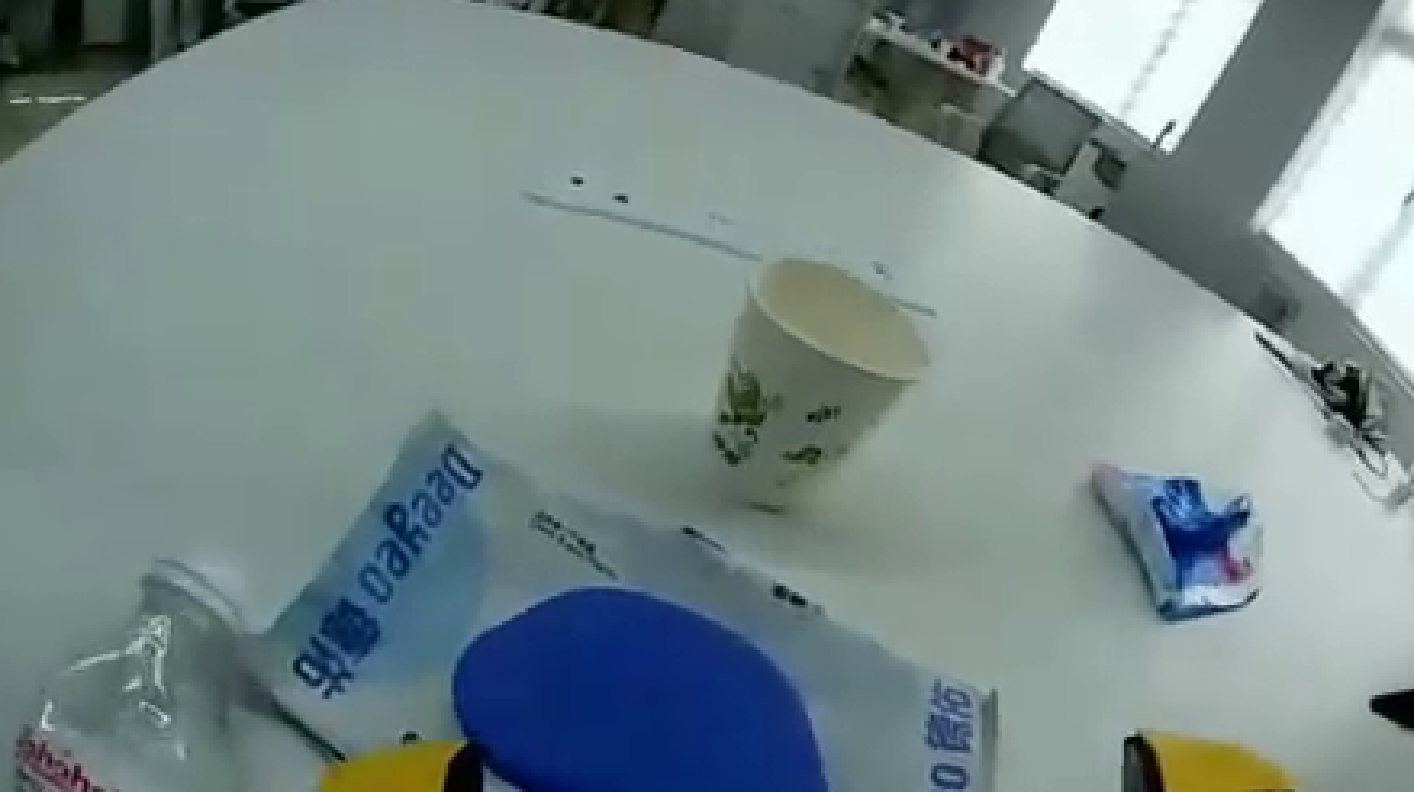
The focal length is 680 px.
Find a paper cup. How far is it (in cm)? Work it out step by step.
Position in the image: (771, 423)
Endpoints: (721, 459), (872, 287)
Apparent size = sqrt((872 - 721)**2 + (459 - 287)**2) = 229 px
True size ~ 8.9 cm
Depth = focal length * true size / apparent size = 680 * 8.9 / 229 = 26.4 cm
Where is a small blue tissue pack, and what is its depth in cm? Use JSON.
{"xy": [1193, 536], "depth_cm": 36.4}
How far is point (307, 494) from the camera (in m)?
0.185
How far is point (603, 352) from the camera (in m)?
0.301
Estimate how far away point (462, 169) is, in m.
0.372
